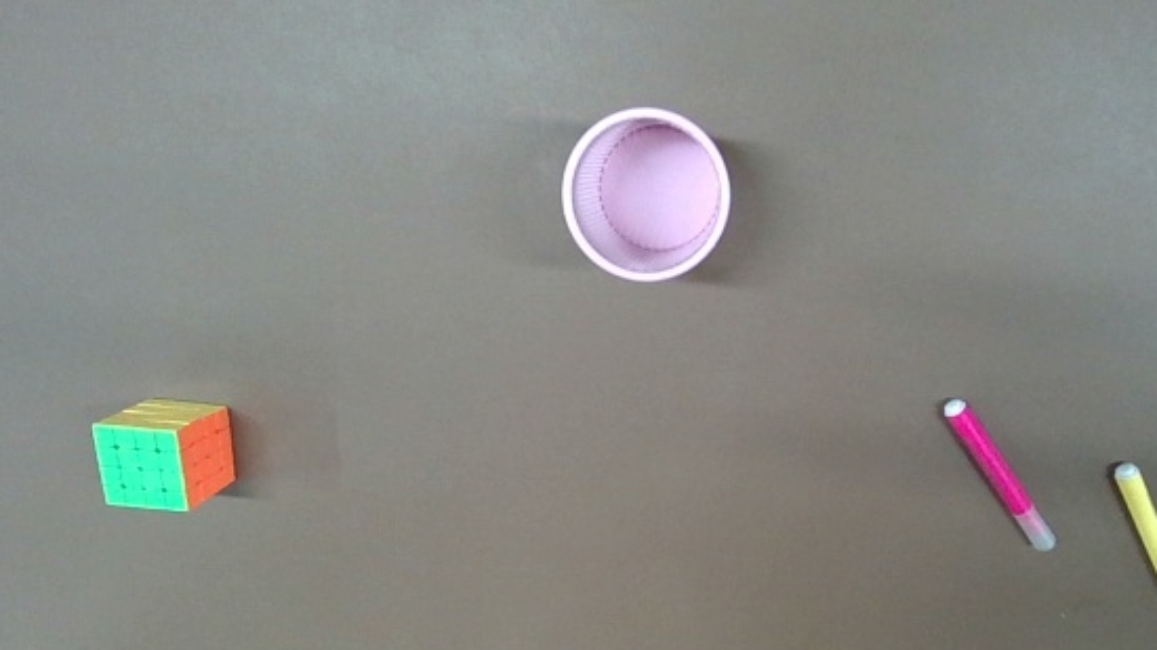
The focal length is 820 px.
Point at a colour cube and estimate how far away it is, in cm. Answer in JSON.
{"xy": [167, 457], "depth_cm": 54.8}
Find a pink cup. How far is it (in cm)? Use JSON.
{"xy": [644, 192], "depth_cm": 52.5}
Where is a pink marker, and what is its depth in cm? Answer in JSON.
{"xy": [996, 476], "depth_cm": 56.6}
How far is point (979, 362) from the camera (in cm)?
55.1
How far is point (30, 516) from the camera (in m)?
0.634
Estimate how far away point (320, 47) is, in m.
0.511
